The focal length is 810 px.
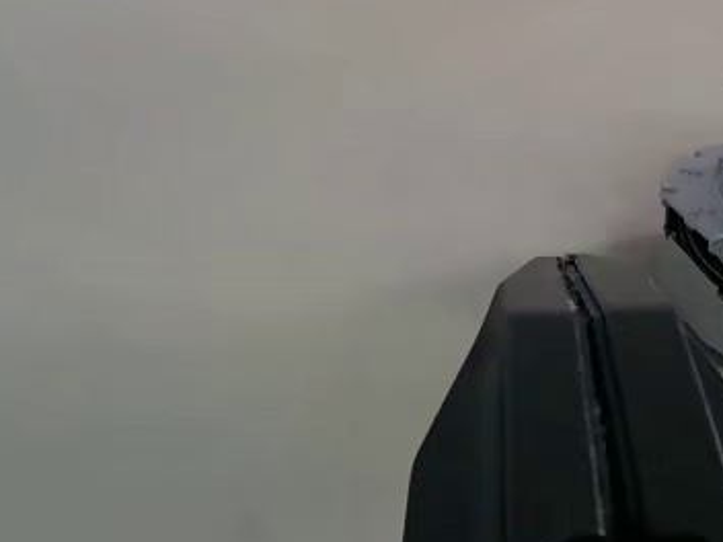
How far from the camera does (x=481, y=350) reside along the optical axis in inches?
3.04

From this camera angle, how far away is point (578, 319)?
7.3 centimetres

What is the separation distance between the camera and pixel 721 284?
9.34 inches

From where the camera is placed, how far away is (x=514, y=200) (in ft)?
1.093

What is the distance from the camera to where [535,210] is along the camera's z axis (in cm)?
32.5

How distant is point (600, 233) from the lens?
31.2 centimetres

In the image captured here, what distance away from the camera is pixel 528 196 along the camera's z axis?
0.333 meters

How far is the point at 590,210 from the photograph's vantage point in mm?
322

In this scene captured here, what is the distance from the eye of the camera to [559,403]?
0.065m
